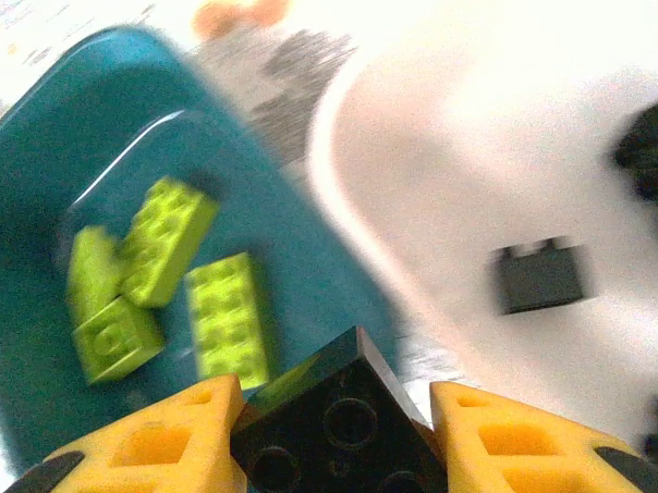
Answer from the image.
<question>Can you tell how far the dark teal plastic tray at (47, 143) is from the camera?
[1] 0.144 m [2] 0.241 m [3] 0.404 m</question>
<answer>[2] 0.241 m</answer>
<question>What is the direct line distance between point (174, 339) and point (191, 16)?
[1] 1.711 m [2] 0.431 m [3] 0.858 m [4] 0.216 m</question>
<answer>[4] 0.216 m</answer>
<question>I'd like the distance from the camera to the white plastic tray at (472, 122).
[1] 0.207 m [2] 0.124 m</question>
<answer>[1] 0.207 m</answer>
